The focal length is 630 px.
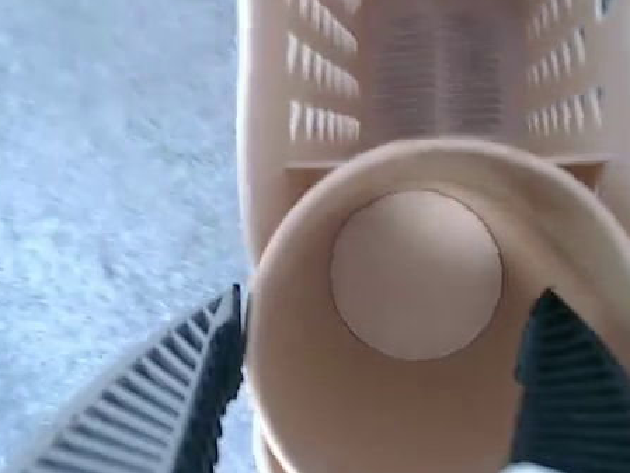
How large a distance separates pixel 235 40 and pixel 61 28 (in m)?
0.090

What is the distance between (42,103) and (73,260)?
8.0cm

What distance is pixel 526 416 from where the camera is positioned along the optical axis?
0.094 metres

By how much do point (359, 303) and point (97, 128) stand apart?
0.171 metres

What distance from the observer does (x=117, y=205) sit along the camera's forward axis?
12.17 inches

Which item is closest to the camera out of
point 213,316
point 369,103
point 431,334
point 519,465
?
point 519,465

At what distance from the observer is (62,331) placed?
327mm

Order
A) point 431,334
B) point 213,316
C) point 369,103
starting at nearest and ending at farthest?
point 213,316 < point 431,334 < point 369,103

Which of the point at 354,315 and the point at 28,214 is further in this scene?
the point at 28,214

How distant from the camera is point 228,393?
117 mm

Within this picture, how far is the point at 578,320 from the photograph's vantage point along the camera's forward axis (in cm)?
11.6

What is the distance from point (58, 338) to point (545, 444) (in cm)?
29.2

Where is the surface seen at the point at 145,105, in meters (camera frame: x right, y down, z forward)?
(-0.081, -0.062, 0.298)

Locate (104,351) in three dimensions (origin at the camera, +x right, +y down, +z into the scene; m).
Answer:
(-0.107, 0.058, 0.323)

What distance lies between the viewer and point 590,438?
3.49 inches

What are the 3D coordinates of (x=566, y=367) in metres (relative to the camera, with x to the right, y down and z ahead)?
(0.040, 0.021, 0.104)

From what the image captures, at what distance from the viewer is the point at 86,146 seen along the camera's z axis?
30.9 cm

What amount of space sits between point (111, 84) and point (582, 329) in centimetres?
25.3

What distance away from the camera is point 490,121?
260 millimetres

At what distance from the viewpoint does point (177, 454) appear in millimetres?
87

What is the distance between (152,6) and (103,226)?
10.9 cm

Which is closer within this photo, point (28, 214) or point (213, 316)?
point (213, 316)

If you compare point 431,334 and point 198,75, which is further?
point 198,75
